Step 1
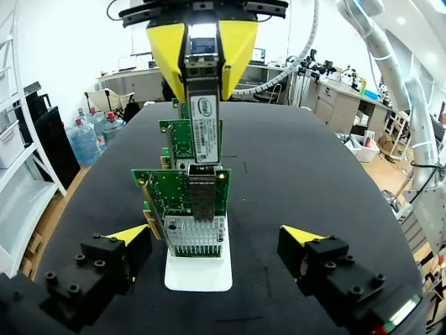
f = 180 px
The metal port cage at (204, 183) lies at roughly 10.3 cm from the camera.
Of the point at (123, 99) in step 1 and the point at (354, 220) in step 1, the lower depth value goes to the point at (354, 220) in step 1.
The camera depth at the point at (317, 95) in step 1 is 183.4 cm.
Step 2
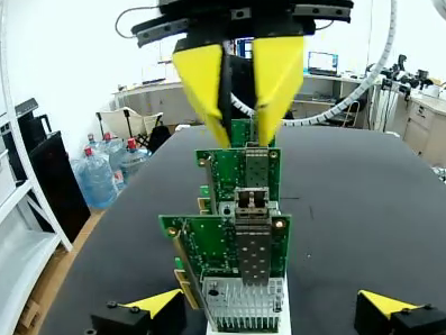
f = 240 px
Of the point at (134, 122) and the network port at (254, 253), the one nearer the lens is the network port at (254, 253).
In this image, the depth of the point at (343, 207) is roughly 32.8 cm.
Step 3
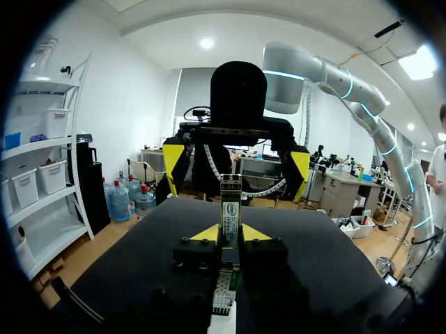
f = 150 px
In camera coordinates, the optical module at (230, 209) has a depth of 11.1 cm.
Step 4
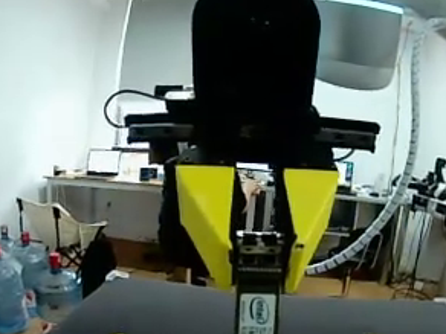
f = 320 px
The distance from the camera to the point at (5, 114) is 192.3 cm.
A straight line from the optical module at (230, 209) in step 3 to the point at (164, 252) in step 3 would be 27.5 cm long.
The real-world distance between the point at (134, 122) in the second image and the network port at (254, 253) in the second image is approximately 215.5 cm.
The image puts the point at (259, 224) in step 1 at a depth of 25.0 cm.
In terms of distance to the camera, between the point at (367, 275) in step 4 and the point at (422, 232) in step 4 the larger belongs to the point at (367, 275) in step 4.
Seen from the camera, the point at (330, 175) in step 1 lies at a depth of 34.4 cm.
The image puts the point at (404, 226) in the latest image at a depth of 222.5 cm.
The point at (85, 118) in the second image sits 211.2 cm from the camera.
